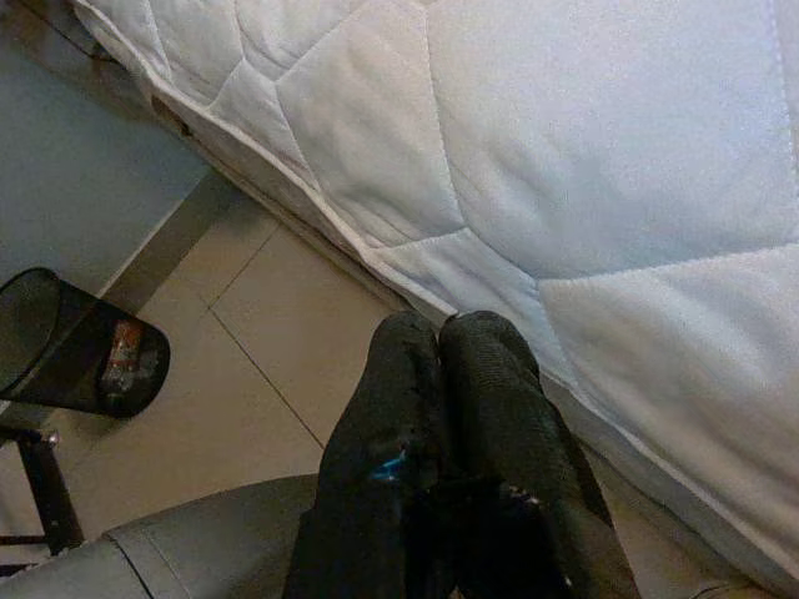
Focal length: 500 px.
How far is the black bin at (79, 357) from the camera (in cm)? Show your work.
Actual size ~ 21.5 cm
Endpoints: (71, 409), (89, 294)
Apparent size = sqrt((89 - 71)**2 + (409 - 294)**2) = 116 px
Depth = focal length * actual size / apparent size = 500 * 21.5 / 116 = 92.7 cm
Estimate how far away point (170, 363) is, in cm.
100.8
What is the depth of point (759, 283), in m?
0.128
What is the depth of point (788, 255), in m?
0.123
